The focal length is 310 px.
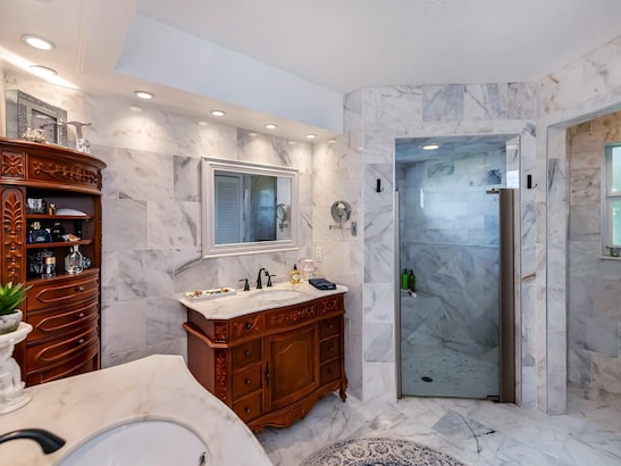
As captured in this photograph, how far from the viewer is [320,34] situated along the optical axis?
1858 mm

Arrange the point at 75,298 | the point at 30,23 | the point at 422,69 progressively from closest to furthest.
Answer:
the point at 30,23 < the point at 75,298 < the point at 422,69

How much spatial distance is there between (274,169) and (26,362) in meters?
2.04

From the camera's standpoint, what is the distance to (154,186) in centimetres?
214

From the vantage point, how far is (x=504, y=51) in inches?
81.9

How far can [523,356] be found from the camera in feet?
8.38

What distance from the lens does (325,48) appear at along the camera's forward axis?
201cm

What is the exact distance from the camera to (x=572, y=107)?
7.38 ft

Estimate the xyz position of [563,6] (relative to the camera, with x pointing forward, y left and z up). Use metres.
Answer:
(1.65, -1.33, 1.19)

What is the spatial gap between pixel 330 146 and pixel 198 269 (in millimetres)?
1609

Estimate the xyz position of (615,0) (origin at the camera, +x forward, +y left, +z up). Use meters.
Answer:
(1.61, -1.56, 1.19)

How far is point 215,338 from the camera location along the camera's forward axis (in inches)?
76.2

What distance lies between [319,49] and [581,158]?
251 cm

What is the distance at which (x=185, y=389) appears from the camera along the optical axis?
1.08 metres

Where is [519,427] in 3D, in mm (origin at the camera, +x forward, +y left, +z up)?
(2292, -1524, -1422)

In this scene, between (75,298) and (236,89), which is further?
(236,89)

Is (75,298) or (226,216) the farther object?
(226,216)

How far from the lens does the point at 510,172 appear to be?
260cm

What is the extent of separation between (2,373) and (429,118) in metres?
2.88

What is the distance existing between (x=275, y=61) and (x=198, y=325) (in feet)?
6.33

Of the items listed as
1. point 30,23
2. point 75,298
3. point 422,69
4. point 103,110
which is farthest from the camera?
point 422,69

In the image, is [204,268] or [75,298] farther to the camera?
[204,268]

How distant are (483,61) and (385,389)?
2610 millimetres
